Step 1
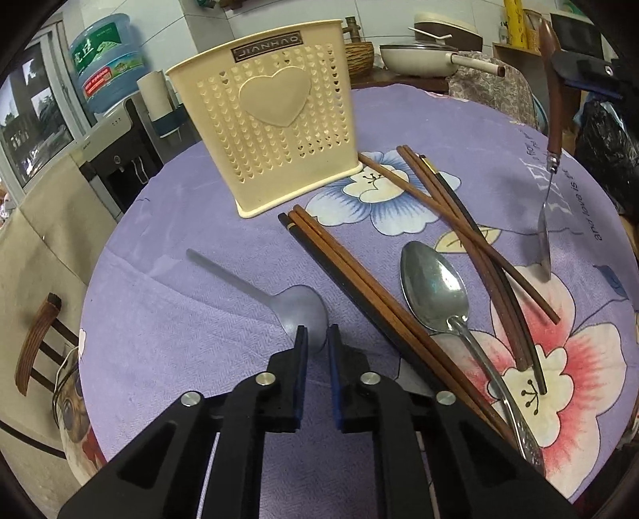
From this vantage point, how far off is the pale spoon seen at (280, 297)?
15.4 cm
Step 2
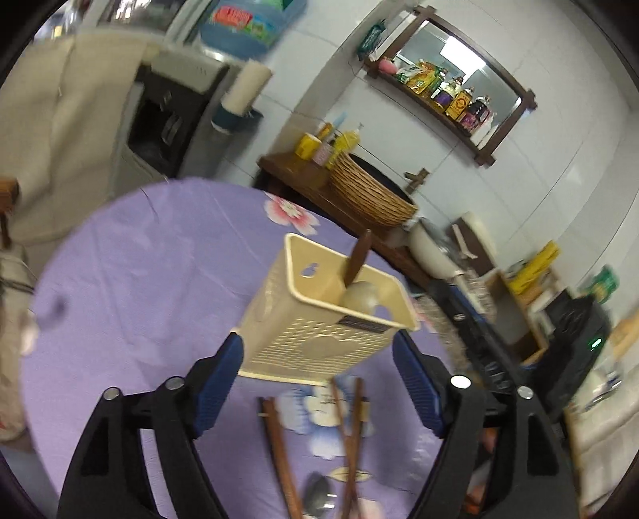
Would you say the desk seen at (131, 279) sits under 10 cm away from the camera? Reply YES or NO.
NO
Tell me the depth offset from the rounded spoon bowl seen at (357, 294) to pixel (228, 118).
36.4 cm
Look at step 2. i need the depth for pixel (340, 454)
23.2 cm
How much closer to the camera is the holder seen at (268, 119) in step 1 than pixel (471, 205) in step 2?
90.3 cm
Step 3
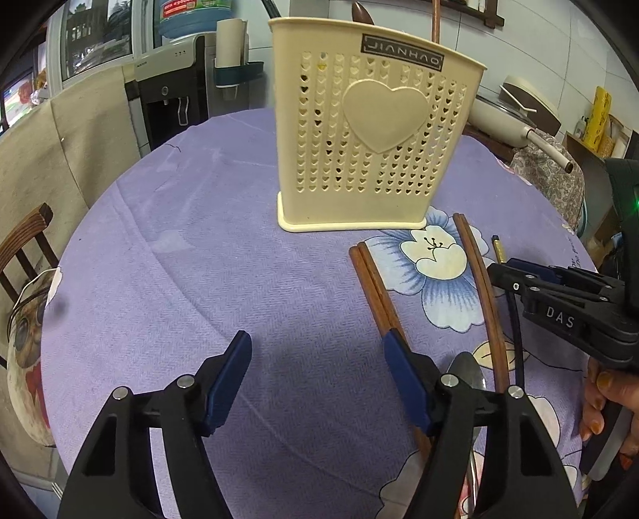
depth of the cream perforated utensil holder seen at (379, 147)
14.2 cm
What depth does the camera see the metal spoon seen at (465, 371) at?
10.6 cm
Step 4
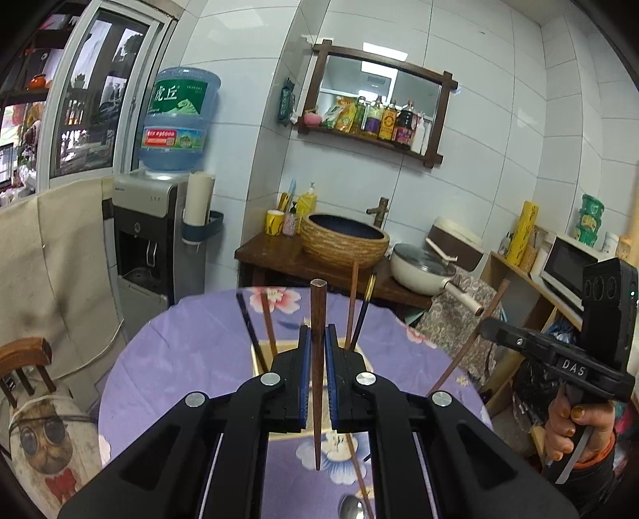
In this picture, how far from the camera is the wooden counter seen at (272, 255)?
93.7 cm
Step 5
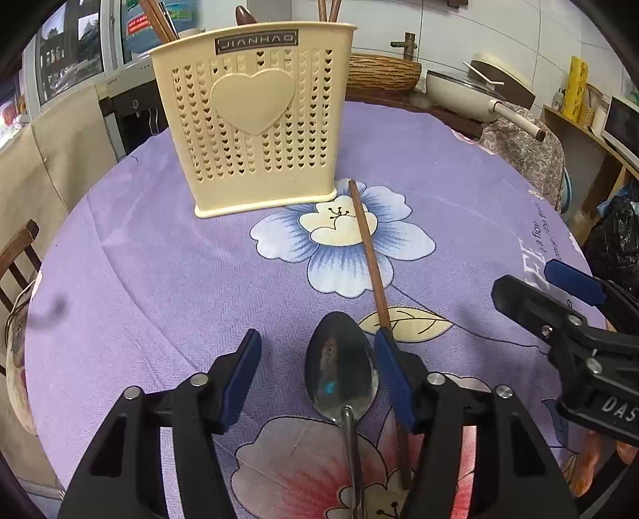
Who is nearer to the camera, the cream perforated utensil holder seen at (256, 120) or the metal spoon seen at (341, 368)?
The metal spoon
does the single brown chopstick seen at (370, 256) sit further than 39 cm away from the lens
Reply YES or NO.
NO
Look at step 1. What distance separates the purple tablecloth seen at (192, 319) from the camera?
15.9 cm
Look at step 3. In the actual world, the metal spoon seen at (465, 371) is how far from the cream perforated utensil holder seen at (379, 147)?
14.4 cm
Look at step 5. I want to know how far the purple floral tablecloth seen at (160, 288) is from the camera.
15.0 cm
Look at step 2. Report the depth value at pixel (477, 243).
91.2 cm
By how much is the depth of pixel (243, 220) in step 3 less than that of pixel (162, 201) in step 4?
42.8 cm
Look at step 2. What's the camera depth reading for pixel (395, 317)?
25.0 cm
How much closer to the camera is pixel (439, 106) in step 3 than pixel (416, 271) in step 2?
71.4 cm
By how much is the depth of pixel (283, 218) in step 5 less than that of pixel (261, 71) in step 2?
29.7 cm
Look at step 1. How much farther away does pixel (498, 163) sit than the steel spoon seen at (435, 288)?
6.9 cm
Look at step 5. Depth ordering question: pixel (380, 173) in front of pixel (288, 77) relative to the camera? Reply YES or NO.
NO
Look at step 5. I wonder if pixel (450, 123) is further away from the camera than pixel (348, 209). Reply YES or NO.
YES
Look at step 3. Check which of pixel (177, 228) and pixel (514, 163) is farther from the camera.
Pixel (514, 163)
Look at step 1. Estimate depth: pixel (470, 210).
16.5 cm
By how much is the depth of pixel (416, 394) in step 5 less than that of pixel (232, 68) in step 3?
42.8 cm
